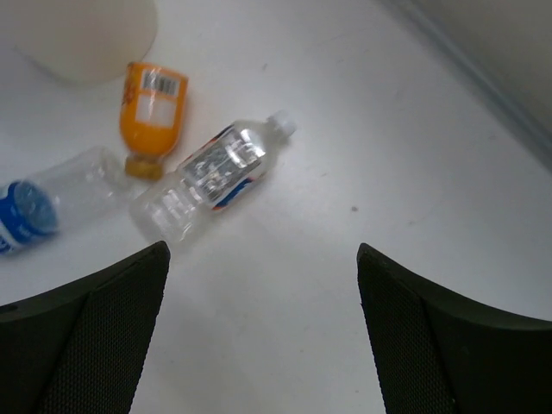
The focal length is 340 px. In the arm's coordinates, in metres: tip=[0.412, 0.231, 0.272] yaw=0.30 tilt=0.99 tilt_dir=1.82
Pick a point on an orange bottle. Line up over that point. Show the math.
Orange bottle: pixel (152, 109)
Spot straight below the gripper: (255, 247)
Offset right in the image ≈ -0.107 m
Offset up in the image ≈ 0.138 m
Image right, in the arm's axes = (cos(yaw), sin(yaw)) = (cos(0.30), sin(0.30)) = (0.955, 0.296)
Image up, in the arm's axes = (-sin(yaw), cos(yaw)) = (-0.296, 0.955)
Move = offset right * image right + offset up * image up = -0.107 * (0.955, 0.296) + 0.138 * (-0.296, 0.955) = (-0.143, 0.100) m
Target = tip + move = (0.412, 0.231) + (-0.143, 0.100) = (0.269, 0.331) m
Distance to move = sqrt((-0.143)^2 + 0.100^2) = 0.174 m
Lined up already (within 0.02 m)? 0.174 >= 0.02, so no
